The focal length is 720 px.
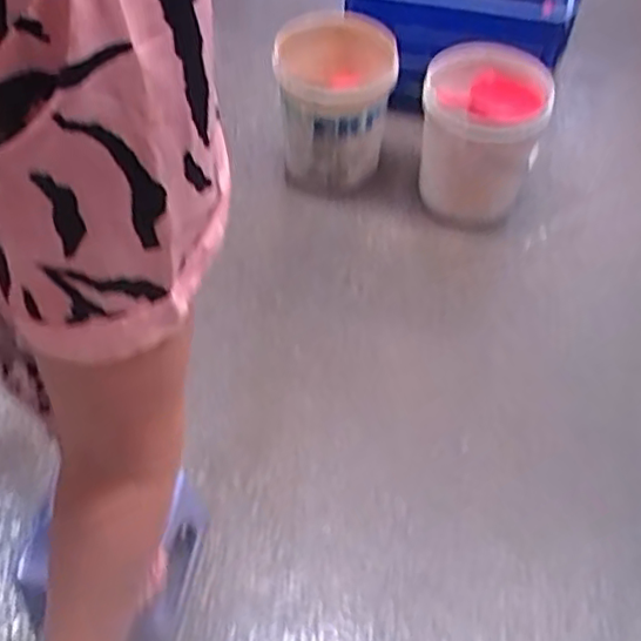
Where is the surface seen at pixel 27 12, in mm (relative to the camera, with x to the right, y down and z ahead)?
(-74, -78, 179)

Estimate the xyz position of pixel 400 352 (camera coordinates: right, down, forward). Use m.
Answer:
(0.187, 0.075, 1.668)

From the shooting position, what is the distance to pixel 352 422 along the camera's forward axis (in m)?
1.546

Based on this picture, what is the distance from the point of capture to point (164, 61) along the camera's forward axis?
0.674 feet

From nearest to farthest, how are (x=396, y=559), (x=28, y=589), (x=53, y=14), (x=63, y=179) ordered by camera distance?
(x=53, y=14) < (x=63, y=179) < (x=28, y=589) < (x=396, y=559)

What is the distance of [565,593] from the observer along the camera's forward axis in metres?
1.324

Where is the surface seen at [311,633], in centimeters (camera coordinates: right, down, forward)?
(-1.5, 54.1, 125.2)

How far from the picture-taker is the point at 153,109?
0.211m

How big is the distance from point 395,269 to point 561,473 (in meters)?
0.616

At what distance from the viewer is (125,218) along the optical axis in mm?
237

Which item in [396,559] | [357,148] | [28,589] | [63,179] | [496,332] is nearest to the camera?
[63,179]

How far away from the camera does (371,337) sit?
1644mm

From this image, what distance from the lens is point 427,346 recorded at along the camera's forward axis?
66.41 inches

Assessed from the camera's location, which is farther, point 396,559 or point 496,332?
point 496,332

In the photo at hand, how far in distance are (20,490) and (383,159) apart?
3.872ft

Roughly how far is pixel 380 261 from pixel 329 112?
0.391 m

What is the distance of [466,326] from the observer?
1.690 meters

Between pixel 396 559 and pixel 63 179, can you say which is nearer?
pixel 63 179

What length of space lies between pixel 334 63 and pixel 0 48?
171.5 cm

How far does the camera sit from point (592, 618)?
1.334 m

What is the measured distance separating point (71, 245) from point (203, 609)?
3.903ft

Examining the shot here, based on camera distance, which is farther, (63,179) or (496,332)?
(496,332)

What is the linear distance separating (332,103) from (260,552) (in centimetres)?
106.3
